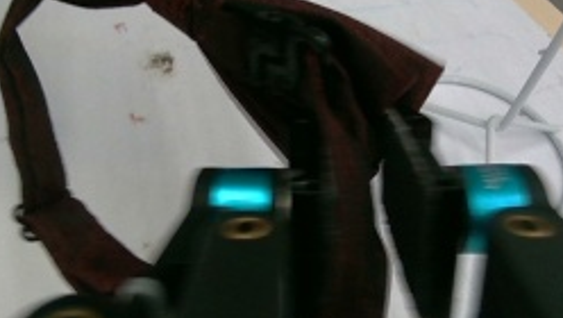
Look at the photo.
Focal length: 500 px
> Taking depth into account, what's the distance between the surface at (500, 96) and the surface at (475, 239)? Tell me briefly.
Roughly 32.6 cm.
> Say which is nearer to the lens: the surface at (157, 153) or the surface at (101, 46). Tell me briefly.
The surface at (157, 153) is nearer.
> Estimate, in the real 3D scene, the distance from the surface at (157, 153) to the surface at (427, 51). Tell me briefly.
My estimate is 23.0 cm.
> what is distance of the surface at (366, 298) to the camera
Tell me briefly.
Depth: 8.3 cm.
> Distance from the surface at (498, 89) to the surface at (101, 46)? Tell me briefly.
It's about 29.4 cm.
